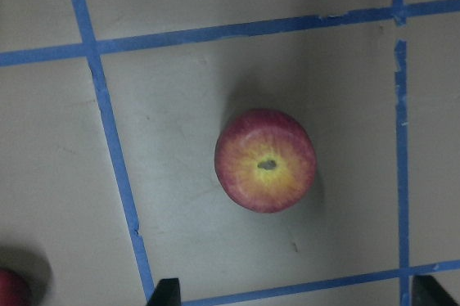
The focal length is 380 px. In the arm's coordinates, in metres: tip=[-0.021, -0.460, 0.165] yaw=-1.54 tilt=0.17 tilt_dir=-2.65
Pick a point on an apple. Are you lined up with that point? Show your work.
Apple: pixel (264, 151)
Spot straight below the gripper: (271, 192)
Gap right in the image ≈ -0.003 m
Gap up in the image ≈ 0.029 m
Image right, in the arm's axes = (cos(yaw), sin(yaw)) = (cos(-1.54), sin(-1.54)) = (0.031, -1.000)
Image up, in the arm's axes = (-sin(yaw), cos(yaw)) = (1.000, 0.031)
Move = gap right * image right + gap up * image up = -0.003 * (0.031, -1.000) + 0.029 * (1.000, 0.031) = (0.029, 0.004) m
Goal = tip + move = (-0.021, -0.460) + (0.029, 0.004) = (0.008, -0.456) m
Length of the move = sqrt(0.029^2 + 0.004^2) = 0.029 m
Lined up (within 0.02 m)? 0.029 >= 0.02, so no
